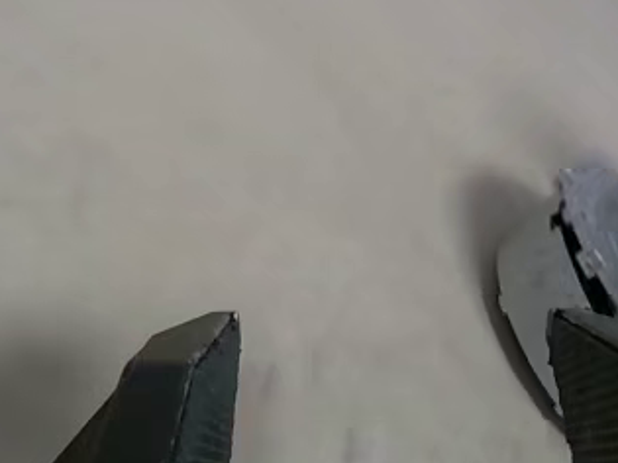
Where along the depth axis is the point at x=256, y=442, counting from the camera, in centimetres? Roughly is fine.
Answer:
Somewhere near 13 cm.
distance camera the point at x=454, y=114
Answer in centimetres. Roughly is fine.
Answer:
Looks like 24 cm.
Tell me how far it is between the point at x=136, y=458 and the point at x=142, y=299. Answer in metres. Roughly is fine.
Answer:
roughly 0.06 m
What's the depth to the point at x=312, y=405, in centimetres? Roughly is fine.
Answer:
I'd say 14 cm.
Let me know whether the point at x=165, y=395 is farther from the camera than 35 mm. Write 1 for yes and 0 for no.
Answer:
1
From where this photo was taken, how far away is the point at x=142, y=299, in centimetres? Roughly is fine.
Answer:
Maybe 13 cm.
